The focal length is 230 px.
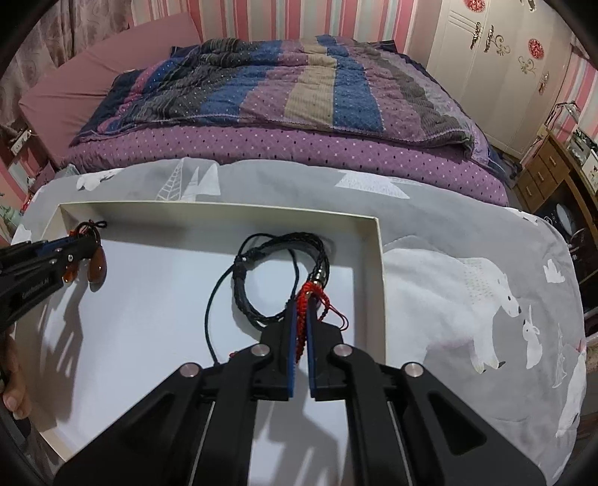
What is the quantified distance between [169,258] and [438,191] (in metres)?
0.263

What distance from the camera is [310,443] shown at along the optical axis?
102mm

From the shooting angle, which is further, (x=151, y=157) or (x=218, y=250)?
(x=151, y=157)

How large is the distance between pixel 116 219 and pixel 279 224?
0.515 feet

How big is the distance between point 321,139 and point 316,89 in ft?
0.970

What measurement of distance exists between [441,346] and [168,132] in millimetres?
964

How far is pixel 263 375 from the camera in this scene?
69 millimetres

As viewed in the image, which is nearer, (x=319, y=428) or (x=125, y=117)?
(x=319, y=428)

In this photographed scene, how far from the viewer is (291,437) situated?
4.11 inches

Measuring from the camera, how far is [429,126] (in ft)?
2.077

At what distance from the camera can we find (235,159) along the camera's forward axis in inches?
26.68

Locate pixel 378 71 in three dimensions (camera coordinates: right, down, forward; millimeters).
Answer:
(430, -948, 939)

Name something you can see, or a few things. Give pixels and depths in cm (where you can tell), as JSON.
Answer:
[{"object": "red braided bracelet", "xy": [304, 310]}, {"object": "grey cloth", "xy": [467, 239], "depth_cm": 17.8}, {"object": "black leather bracelet", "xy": [276, 277]}, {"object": "box walls", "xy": [375, 262], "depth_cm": 13.5}]

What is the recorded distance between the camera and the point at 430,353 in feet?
0.429

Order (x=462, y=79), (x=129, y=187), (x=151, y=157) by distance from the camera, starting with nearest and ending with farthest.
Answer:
1. (x=129, y=187)
2. (x=151, y=157)
3. (x=462, y=79)

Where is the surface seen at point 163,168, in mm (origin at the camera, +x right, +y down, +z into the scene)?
(-146, -82, 206)

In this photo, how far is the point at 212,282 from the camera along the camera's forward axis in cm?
15.2

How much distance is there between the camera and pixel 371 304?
0.436 feet
